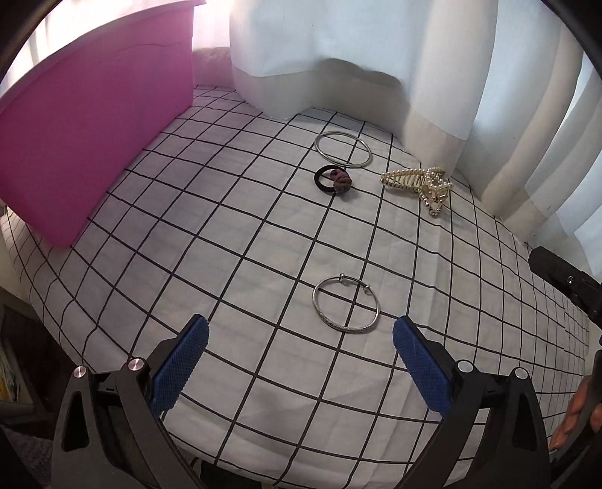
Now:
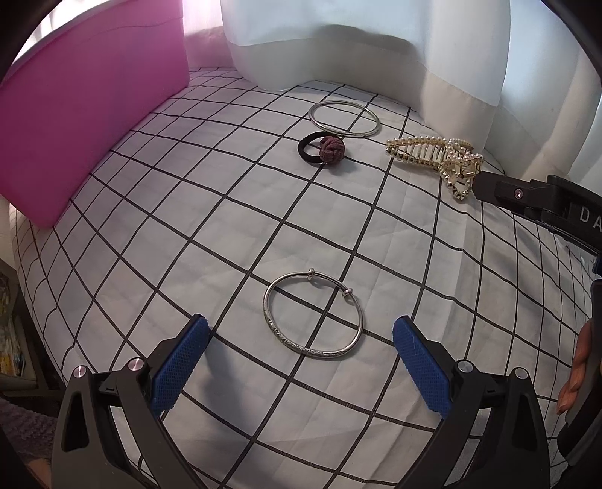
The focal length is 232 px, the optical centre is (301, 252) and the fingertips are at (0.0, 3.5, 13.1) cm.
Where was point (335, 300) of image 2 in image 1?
[359, 293]
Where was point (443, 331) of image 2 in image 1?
[429, 311]
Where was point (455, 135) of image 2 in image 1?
[431, 164]
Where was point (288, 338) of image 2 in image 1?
[333, 322]
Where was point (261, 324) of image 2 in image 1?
[313, 314]
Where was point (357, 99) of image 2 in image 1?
[350, 128]
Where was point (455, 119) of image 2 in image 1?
[432, 150]
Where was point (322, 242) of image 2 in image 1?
[344, 254]
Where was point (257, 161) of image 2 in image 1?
[283, 190]
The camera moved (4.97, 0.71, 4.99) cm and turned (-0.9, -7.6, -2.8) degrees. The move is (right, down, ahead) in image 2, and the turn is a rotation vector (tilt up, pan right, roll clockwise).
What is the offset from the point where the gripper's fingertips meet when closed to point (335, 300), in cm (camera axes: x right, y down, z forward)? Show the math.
In image 1: (359, 293)
Lens distortion: small
With the camera's turn undone = (359, 293) rotated by (0.9, 7.6, 2.8) degrees = (391, 295)
Disparity in x = 391 − 335 = 56 px
Pixels from centre = 391 − 301 = 90 px
Depth = (focal length × move right − pixels from centre × move ahead) ÷ disparity = (232 × 4.97 − 90 × 4.99) ÷ 56 = (1153.04 − 449.1) ÷ 56 = 703.94 ÷ 56 = 12.6 cm
Right of the camera = (x − centre x) × depth ÷ focal length = (335 − 301) × 12.6 ÷ 232 = 1.8 cm
Down from the camera = (y − centre y) × depth ÷ focal length = (300 − 252) × 12.6 ÷ 232 = 2.6 cm
From the fingertips = (right, down, depth) − fingertips = (1.8, 2.6, 12.6) − (0.0, 3.5, 13.1) = (1.8, -0.9, -0.5) cm
Between the fingers? yes
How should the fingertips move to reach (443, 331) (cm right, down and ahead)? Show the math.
In image 1: (429, 311)
Lens distortion: large, but it mostly cancels out here
With the camera's turn undone = (429, 311) rotated by (0.9, 7.6, 2.8) degrees = (469, 320)
Disparity in x = 469 − 443 = 26 px
Pixels from centre = 469 − 301 = 168 px
Depth = (focal length × move right − pixels from centre × move ahead) ÷ disparity = (232 × 4.97 − 168 × 4.99) ÷ 26 = (1153.04 − 838.32) ÷ 26 = 314.72 ÷ 26 = 12.1 cm
Right of the camera ≈ 9.0 cm
Down from the camera ≈ 5.0 cm
From the fingertips = (right, down, depth) − fingertips = (9.0, 5.0, 12.1) − (0.0, 3.5, 13.1) = (9.0, 1.5, -1.0) cm
Between the fingers? no
